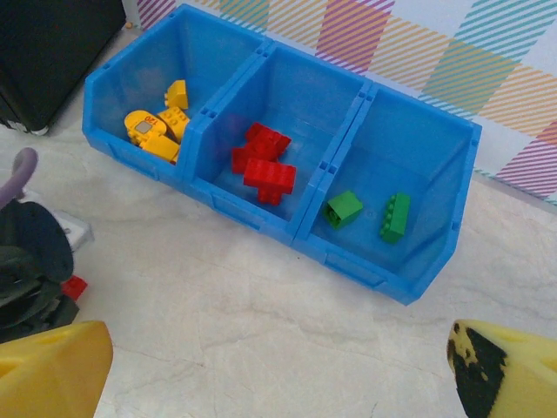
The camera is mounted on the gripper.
Which would less easily pass through a narrow gap, the blue bin at pixel (405,145) or the small green plastic lego brick at pixel (343,208)?

The blue bin

In a largest-first ranking, would it be wrong to place the blue bin at pixel (405,145) behind the small green plastic lego brick at pixel (343,208)?

Yes

